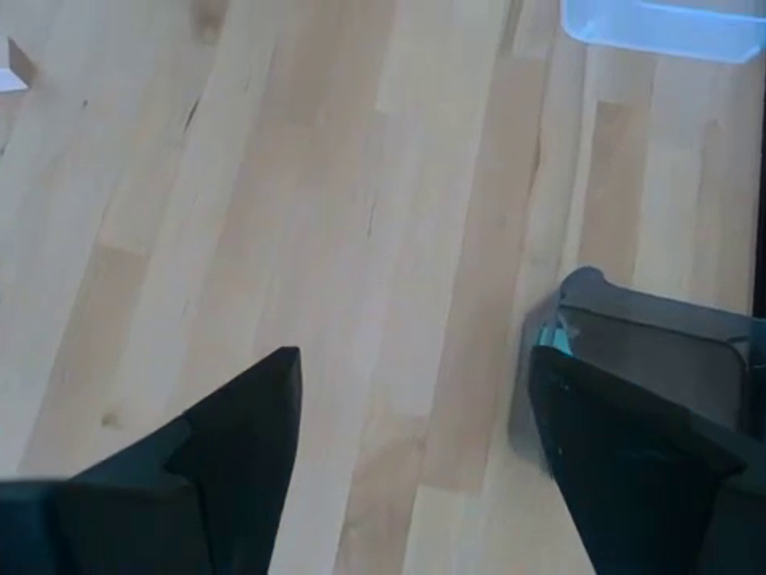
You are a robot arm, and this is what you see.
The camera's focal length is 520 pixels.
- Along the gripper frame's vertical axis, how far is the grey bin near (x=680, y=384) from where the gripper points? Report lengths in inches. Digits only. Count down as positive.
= +6.2
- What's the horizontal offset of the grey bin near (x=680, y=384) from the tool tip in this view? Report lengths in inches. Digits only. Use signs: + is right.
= +9.6
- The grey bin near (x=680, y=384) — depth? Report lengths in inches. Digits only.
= 15.8
